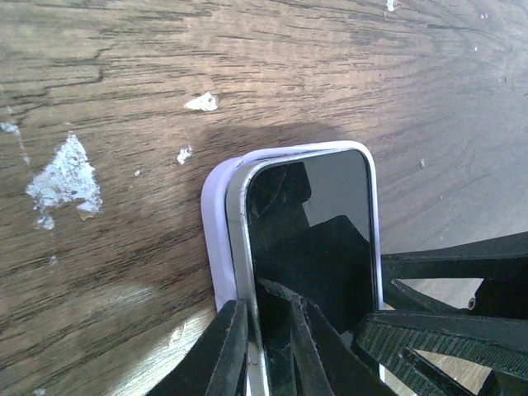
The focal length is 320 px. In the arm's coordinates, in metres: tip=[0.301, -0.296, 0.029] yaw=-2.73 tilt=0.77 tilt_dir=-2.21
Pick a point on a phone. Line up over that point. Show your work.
Phone: pixel (298, 226)
Going straight down, the gripper lands at: (268, 318)
Error right in the picture ≈ 0.014 m
Error up in the picture ≈ 0.025 m
Picture right, in the arm's axes = (cos(yaw), sin(yaw)) = (cos(-2.73), sin(-2.73)) = (-0.916, -0.400)
Picture up, in the arm's axes = (-sin(yaw), cos(yaw)) = (0.400, -0.916)
Move = error right × picture right + error up × picture up = 0.014 × (-0.916, -0.400) + 0.025 × (0.400, -0.916) = (-0.003, -0.029) m
New position = tip + move = (0.301, -0.296) + (-0.003, -0.029) = (0.298, -0.325) m
Distance to move = √((-0.003)² + (-0.029)²) = 0.029 m
Lined up before moving (within 0.02 m)? 0.029 ≥ 0.02, so no
